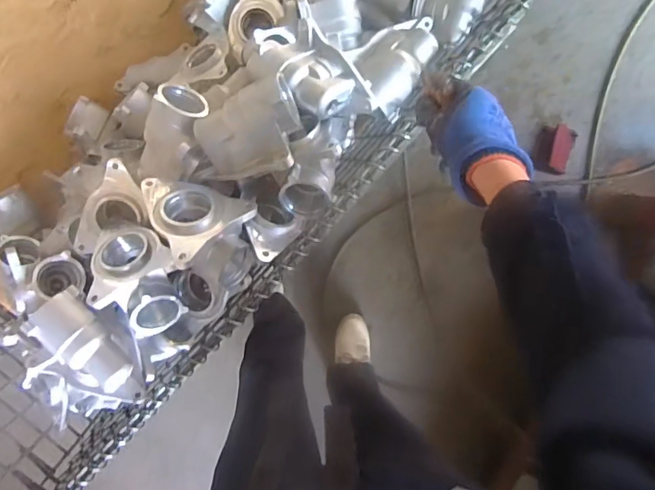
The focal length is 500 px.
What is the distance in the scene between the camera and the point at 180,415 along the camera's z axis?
52.48 inches

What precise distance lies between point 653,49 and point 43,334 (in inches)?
59.66

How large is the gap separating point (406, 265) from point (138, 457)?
86.1 centimetres

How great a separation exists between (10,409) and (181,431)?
1.811ft

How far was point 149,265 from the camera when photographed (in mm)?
717

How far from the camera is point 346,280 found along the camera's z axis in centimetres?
133.7

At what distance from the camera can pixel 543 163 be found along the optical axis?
1317 mm

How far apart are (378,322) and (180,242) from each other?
2.594 feet

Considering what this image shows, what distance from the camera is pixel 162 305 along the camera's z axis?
0.737m

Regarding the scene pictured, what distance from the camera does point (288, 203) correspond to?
2.335 ft

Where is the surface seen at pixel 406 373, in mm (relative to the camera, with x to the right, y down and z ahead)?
(207, 337, 1308)

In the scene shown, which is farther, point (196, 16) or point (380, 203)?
point (380, 203)

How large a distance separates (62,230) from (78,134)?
0.631 feet

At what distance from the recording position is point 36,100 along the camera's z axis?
96.7 cm

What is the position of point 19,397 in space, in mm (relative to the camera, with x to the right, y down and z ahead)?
(-538, 267, 870)

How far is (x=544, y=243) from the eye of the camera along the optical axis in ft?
1.255

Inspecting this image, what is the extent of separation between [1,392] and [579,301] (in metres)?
0.912

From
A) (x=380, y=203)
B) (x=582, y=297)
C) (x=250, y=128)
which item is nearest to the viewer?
(x=582, y=297)

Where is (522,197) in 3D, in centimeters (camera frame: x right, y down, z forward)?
(15.8, -3.9, 40.5)

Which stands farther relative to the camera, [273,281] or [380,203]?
[380,203]

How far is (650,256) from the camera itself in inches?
46.19

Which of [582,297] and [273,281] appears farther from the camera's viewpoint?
[273,281]

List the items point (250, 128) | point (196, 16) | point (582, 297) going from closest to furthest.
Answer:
point (582, 297) → point (250, 128) → point (196, 16)
